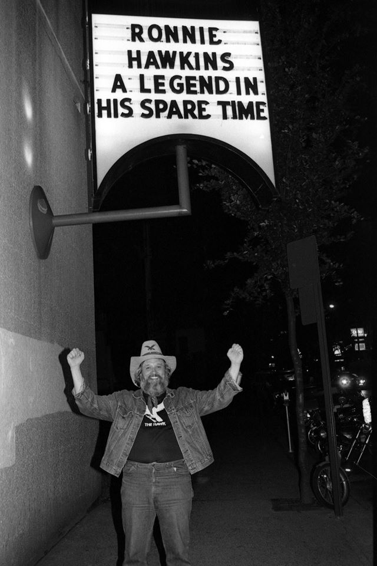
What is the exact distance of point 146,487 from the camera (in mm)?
3598

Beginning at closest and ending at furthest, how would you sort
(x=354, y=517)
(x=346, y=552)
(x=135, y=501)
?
(x=135, y=501) → (x=346, y=552) → (x=354, y=517)

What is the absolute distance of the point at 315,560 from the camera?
4.87 meters

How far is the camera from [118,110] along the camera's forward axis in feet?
16.1

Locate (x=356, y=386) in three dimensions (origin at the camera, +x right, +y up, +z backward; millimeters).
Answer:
(4617, -2838, -15109)

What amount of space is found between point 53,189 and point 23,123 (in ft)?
3.54

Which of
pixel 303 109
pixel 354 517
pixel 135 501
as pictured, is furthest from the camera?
pixel 303 109

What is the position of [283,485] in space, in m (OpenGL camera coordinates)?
(1.37, -2.94, -7.98)

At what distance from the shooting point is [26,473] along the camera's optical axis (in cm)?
450

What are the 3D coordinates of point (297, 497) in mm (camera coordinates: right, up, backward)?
(1419, -2781, -7148)

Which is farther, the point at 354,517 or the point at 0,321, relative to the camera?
the point at 354,517

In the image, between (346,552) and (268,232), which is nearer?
(346,552)

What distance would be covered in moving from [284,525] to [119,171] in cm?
411

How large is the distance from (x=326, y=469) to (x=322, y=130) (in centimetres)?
440

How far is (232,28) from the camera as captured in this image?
5.40 metres

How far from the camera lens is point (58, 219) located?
480 cm

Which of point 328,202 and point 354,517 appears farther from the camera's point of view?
point 328,202

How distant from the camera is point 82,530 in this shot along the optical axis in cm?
584

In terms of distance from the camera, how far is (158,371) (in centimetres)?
382

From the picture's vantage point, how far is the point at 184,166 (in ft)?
15.9

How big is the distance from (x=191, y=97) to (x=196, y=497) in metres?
5.13

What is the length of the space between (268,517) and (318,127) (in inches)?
199

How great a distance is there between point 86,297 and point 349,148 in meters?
4.21
